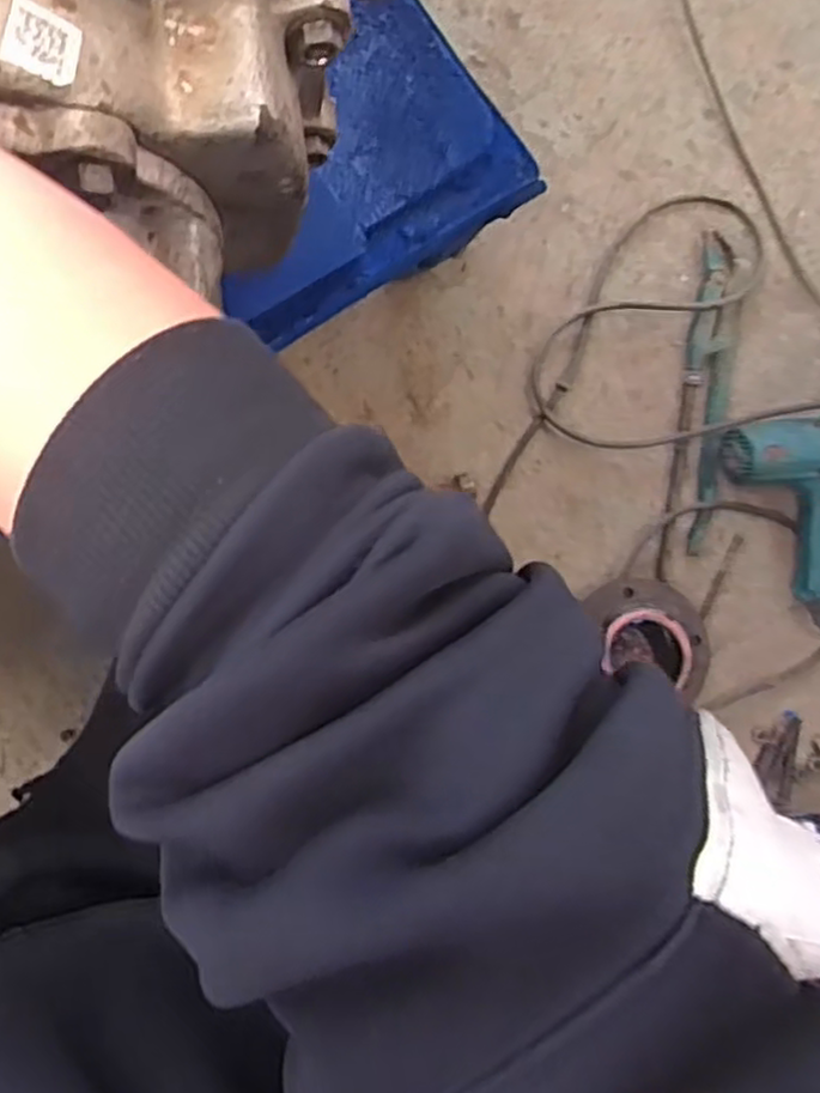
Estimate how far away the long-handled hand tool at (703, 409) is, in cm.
94.8
